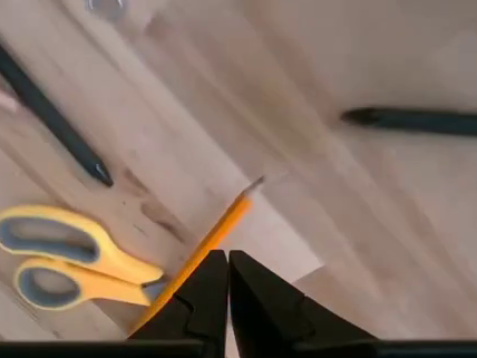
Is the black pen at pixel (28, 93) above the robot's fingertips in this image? yes
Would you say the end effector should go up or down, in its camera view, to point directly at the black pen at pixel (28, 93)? up
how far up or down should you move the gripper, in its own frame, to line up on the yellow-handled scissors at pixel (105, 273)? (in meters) 0.059 down
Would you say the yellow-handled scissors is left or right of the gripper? left
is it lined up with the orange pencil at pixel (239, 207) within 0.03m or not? yes
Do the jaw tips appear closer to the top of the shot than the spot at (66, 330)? yes
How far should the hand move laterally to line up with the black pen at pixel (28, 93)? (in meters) 0.092 left
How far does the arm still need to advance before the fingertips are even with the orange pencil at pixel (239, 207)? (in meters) 0.068
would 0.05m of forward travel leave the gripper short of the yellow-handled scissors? yes
